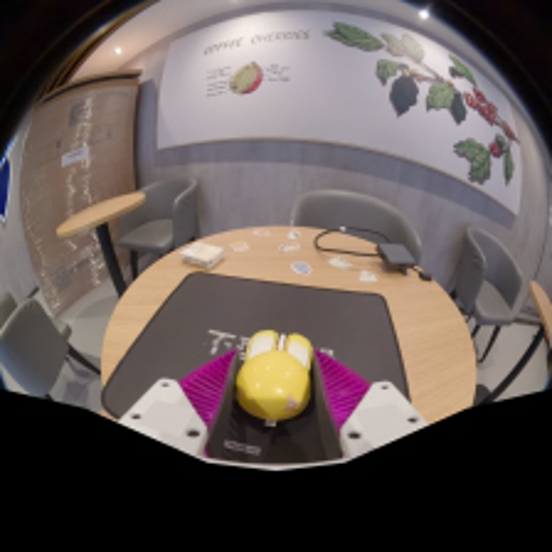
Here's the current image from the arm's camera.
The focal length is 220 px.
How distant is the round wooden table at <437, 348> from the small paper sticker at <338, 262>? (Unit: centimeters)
23.3cm
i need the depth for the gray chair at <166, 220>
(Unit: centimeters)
157.8cm
